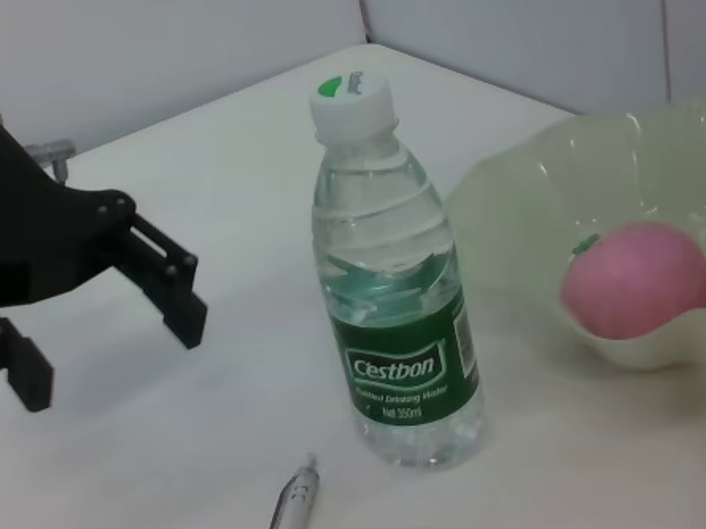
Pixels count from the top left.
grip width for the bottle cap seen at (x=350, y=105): 0.031 metres
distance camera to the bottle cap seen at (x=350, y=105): 0.364 metres
